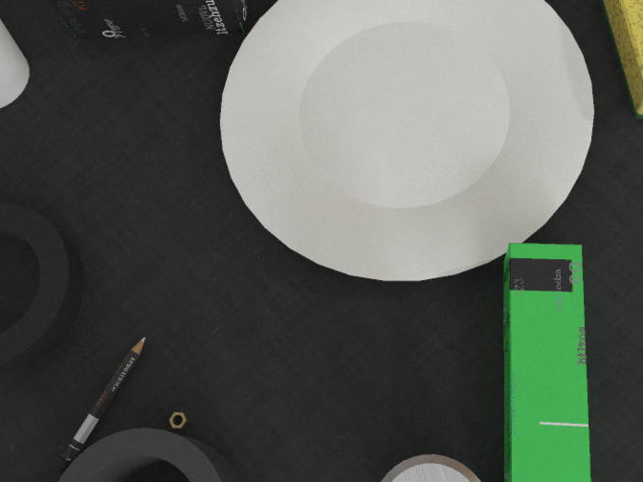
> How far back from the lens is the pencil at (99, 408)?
488 mm
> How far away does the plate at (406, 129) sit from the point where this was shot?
529 mm
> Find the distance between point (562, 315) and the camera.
435 mm
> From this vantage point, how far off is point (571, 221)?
494 mm
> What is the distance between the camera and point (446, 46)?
547 mm
